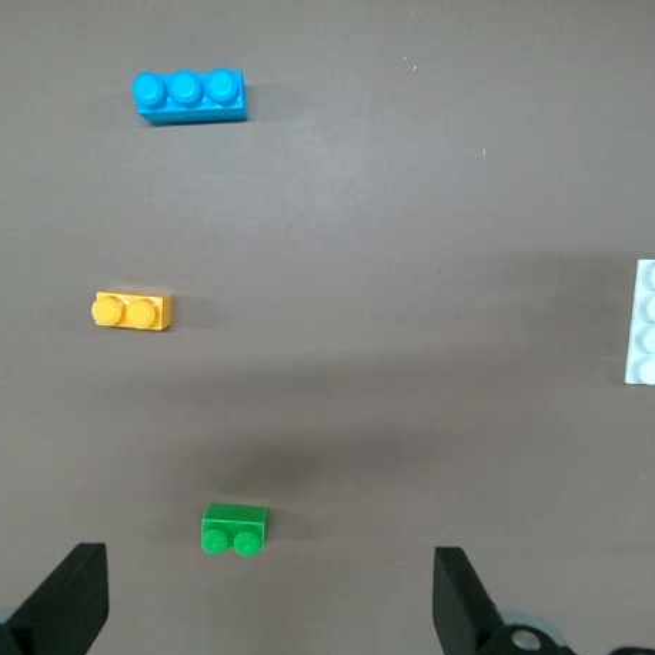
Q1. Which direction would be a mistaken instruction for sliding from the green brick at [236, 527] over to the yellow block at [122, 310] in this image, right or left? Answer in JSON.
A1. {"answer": "right"}

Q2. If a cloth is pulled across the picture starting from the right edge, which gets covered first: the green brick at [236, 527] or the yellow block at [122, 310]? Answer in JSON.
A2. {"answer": "the green brick"}

